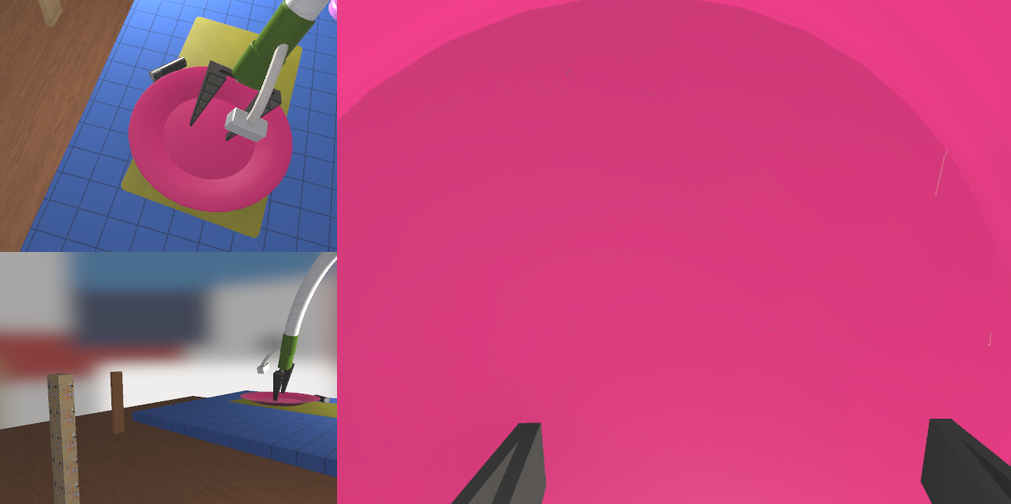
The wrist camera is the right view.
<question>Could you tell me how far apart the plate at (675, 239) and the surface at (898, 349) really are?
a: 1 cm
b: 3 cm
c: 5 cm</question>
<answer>c</answer>
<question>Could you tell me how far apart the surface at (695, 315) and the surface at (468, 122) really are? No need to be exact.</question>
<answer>5 cm</answer>
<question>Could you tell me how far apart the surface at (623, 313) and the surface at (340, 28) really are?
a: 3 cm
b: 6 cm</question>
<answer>b</answer>
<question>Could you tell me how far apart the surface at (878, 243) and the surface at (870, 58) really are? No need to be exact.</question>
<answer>4 cm</answer>
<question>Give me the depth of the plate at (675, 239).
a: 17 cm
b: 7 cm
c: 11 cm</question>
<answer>c</answer>
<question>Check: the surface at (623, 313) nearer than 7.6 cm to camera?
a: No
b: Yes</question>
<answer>a</answer>
